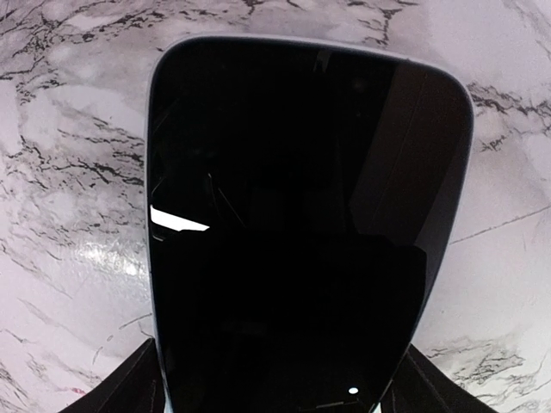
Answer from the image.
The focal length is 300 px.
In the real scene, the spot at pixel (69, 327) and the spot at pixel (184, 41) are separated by 11.5 cm, point to point.
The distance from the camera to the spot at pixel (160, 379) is 8.4 cm.
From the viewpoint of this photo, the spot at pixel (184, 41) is 7.5 cm away.
